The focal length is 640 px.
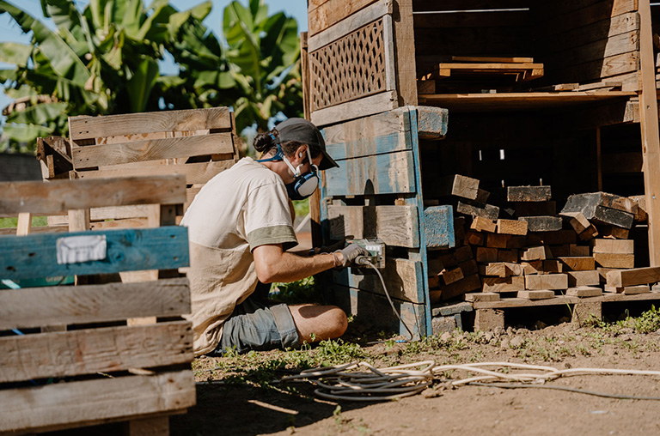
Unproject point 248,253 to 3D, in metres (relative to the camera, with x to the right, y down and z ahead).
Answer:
(-0.61, 0.27, 4.82)

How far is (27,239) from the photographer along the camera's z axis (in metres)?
2.71

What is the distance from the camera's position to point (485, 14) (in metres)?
7.04

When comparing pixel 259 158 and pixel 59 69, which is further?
pixel 59 69

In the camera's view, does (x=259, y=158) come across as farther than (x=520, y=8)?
No

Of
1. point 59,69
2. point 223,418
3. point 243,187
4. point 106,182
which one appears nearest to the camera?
point 106,182

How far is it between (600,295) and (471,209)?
1326 mm

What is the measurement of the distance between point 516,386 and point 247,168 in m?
2.38

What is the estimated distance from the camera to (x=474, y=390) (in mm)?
3770

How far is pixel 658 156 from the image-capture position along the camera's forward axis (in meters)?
5.57

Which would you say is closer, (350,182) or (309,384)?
(309,384)

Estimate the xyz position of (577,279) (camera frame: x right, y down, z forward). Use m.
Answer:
(2.13, 0.53, 5.56)

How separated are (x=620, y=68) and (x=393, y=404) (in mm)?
3947

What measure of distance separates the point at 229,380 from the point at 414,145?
2.24 metres

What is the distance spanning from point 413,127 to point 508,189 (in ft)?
3.62

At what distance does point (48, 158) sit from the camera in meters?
6.26

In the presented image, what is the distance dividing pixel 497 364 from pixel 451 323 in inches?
42.6

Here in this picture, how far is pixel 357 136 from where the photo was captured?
5.76 metres

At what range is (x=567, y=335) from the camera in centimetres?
508

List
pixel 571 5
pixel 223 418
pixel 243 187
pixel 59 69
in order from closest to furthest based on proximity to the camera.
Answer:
pixel 223 418 < pixel 243 187 < pixel 571 5 < pixel 59 69

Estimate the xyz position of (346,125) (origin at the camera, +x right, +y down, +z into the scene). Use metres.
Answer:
(0.16, -0.86, 5.98)

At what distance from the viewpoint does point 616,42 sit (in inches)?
228

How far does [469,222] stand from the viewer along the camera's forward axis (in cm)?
548
